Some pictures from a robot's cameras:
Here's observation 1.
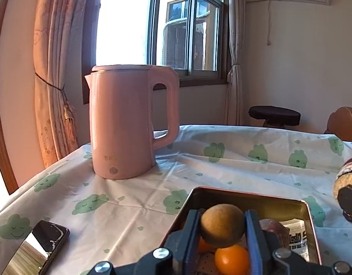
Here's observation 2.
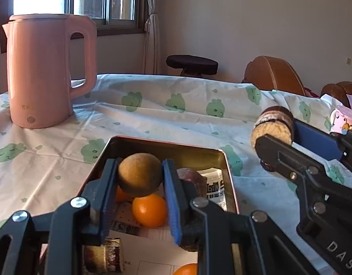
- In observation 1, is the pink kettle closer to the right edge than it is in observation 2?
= yes
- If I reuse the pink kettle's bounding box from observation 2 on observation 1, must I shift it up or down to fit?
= down
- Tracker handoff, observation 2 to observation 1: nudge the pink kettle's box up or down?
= down
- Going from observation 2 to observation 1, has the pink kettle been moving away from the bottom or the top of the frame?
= the top
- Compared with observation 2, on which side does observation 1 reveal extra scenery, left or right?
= left
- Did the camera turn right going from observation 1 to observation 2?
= yes
